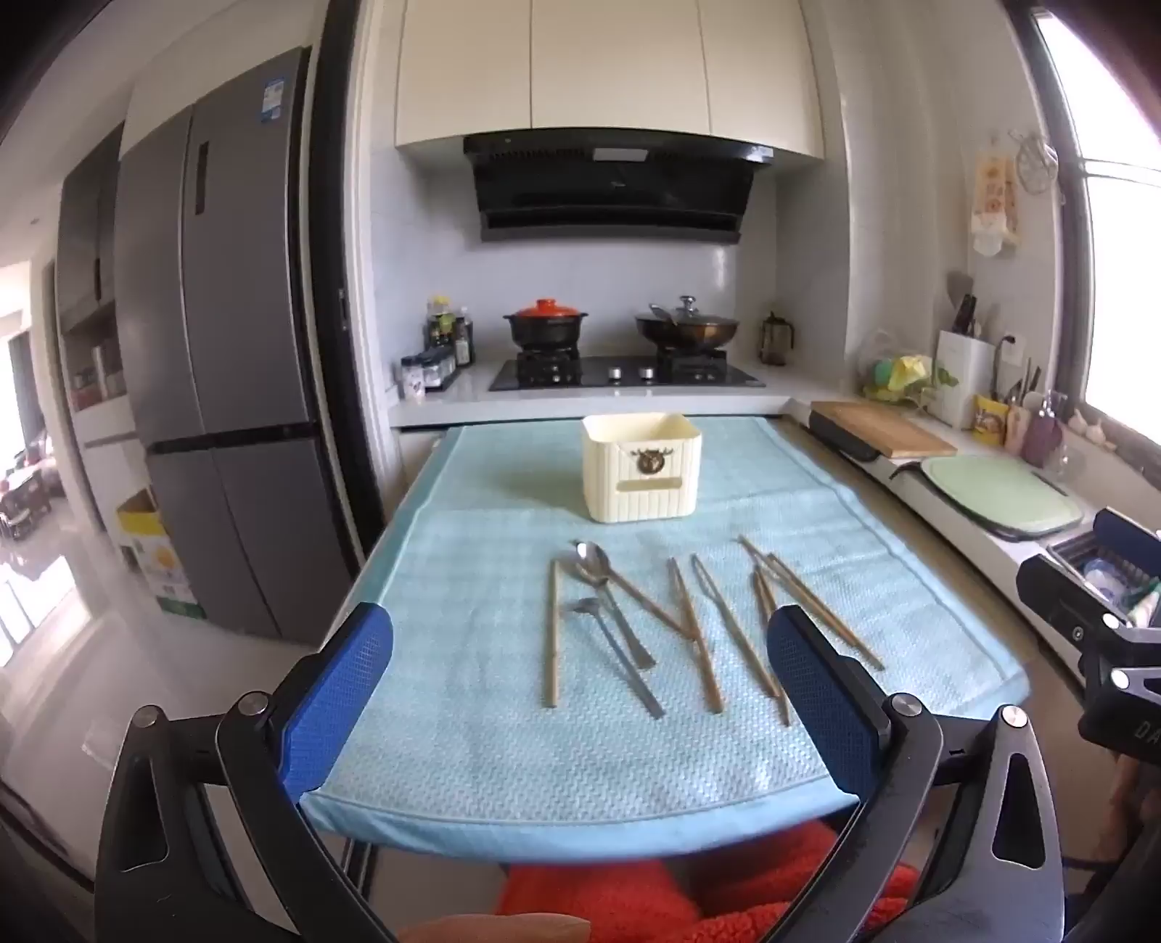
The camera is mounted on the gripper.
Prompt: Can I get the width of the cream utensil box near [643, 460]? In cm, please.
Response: around 16.7 centimeters

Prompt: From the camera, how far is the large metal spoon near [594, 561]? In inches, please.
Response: around 21.2 inches

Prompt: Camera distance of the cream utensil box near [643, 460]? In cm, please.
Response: around 60.9 centimeters

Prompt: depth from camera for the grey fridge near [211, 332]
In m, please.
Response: around 0.855 meters

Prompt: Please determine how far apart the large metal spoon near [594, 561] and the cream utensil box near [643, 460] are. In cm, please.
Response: around 16.1 centimeters

